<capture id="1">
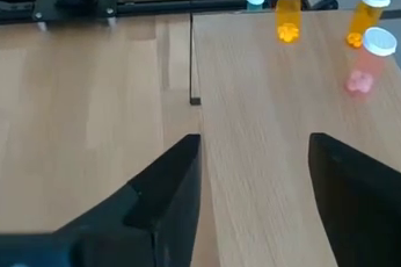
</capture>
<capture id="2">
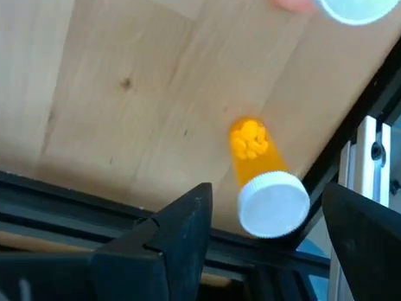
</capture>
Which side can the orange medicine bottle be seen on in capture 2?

right

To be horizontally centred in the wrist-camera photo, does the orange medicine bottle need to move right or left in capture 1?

left

